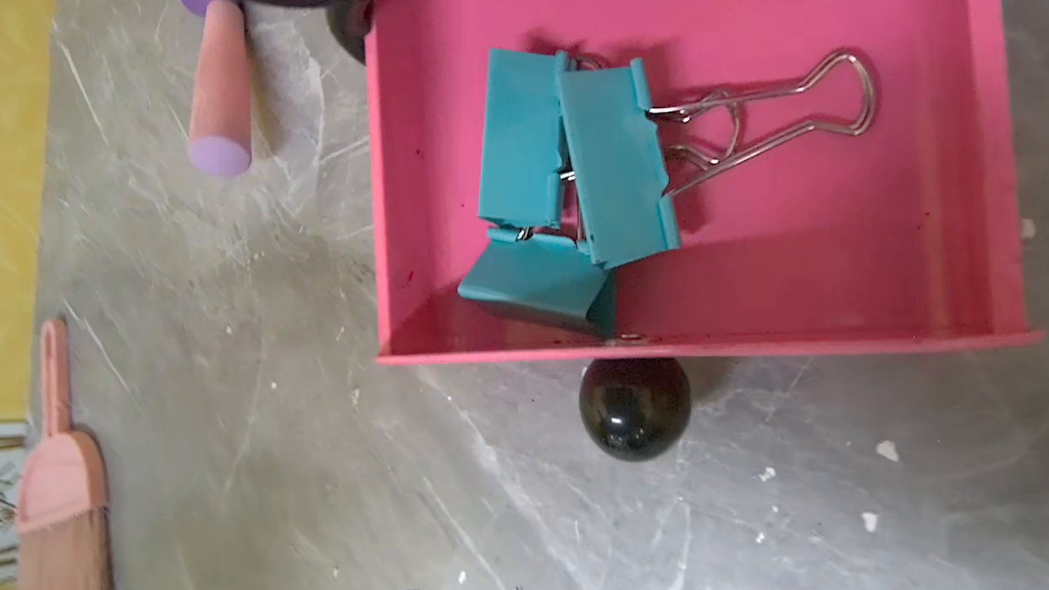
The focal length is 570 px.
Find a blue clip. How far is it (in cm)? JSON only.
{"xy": [613, 142], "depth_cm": 16.0}
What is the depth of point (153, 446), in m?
0.345
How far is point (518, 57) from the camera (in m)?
0.180
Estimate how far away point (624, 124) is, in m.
0.160
